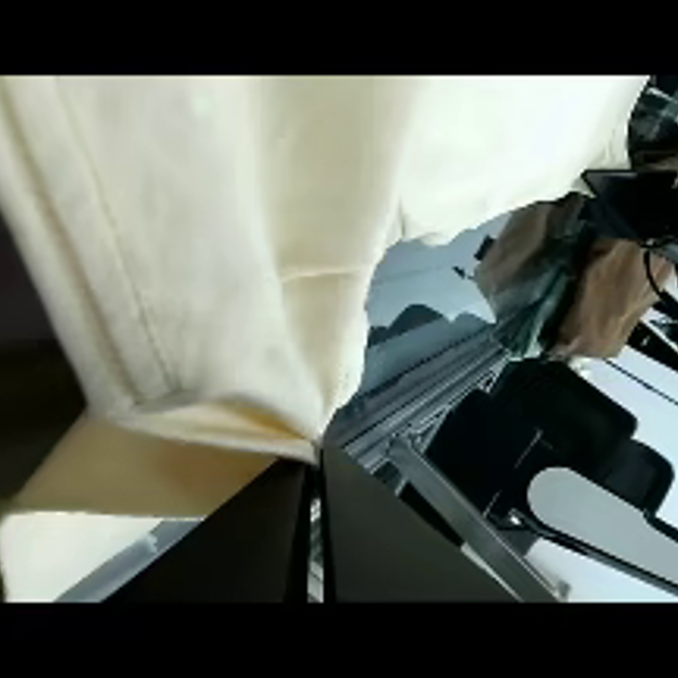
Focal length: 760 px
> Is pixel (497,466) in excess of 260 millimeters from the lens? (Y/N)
Y
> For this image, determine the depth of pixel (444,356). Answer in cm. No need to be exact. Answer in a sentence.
Looking through the camera, pixel (444,356) is about 62 centimeters away.
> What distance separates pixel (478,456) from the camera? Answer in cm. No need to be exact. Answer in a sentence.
The z-distance from the camera to pixel (478,456) is 65 centimeters.
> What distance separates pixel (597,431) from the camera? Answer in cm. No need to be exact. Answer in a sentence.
In this image, the depth of pixel (597,431) is roughly 180 centimeters.
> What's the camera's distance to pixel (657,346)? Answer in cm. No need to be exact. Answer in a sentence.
Pixel (657,346) lies at roughly 245 centimeters from the camera.
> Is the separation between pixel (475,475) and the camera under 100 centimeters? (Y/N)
Y
